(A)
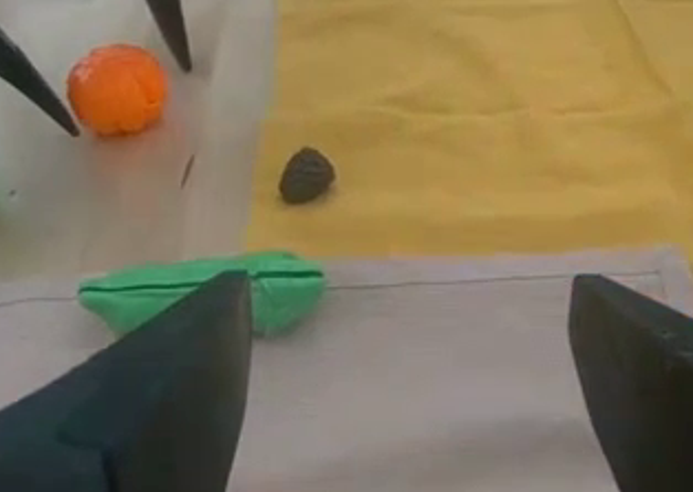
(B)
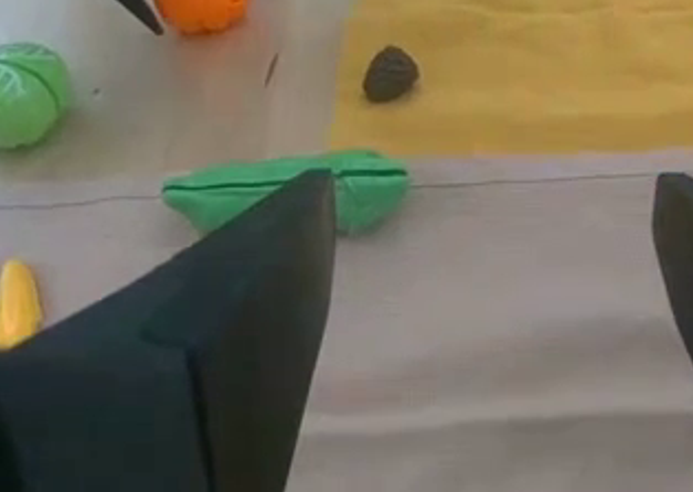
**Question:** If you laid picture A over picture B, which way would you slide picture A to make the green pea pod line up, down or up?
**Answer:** up

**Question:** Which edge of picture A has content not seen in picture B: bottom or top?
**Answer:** top

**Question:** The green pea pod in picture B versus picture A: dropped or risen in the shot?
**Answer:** risen

